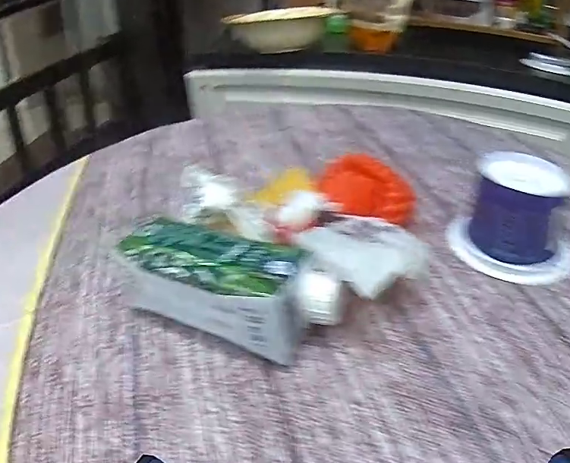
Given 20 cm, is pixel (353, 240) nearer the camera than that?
No
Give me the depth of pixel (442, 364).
About 22.9 cm
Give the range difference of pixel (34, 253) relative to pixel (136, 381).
About 14.3 cm
